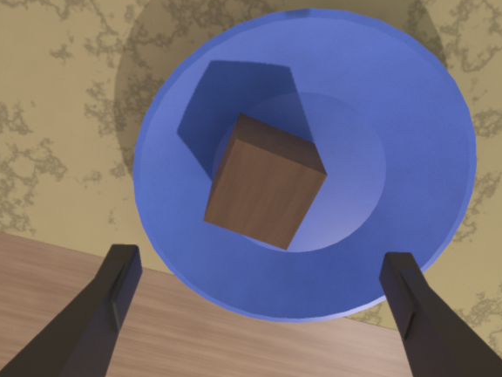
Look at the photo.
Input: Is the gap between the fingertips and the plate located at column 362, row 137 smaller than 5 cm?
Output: no
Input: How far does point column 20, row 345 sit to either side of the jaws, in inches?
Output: Estimate: 6.1 in to the left.
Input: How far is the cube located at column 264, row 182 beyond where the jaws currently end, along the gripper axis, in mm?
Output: 44 mm forward.
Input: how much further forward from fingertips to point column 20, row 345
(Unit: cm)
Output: 7.8 cm from the fingertips.
